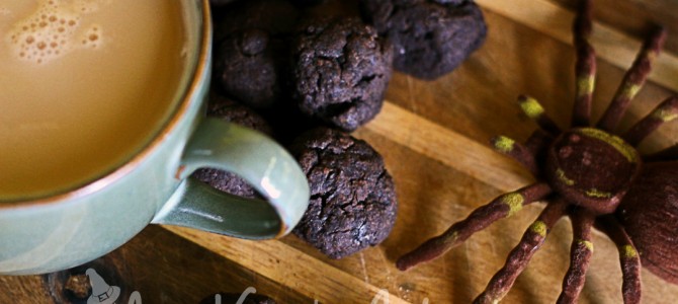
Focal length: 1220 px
**Question:** Find the distance between the mug handle and the camera. In millimeters, please. Answer in a sentence.
**Answer:** That's 326 millimeters.

**Question:** I'm wondering how far the dark chocolate crinkle cookie at x=344, y=193 is from the spider leg at x=473, y=225. In millimeters, please. Tell me briefly.
**Answer:** Best guess: 44 millimeters.

**Question:** How far do you reckon the spider head at x=592, y=168 is from the mug handle at x=247, y=166? In millimeters, please. Answer in a sentence.
**Answer:** That's roughly 135 millimeters.

**Question:** Measure point x=638, y=45 to point x=461, y=239, straight line. In millimeters, please. Answer in a sentence.
**Answer:** I'd say 105 millimeters.

**Question:** Depth to point x=65, y=11, please. In millimeters, please. Tell me briefly.
**Answer:** About 358 millimeters.

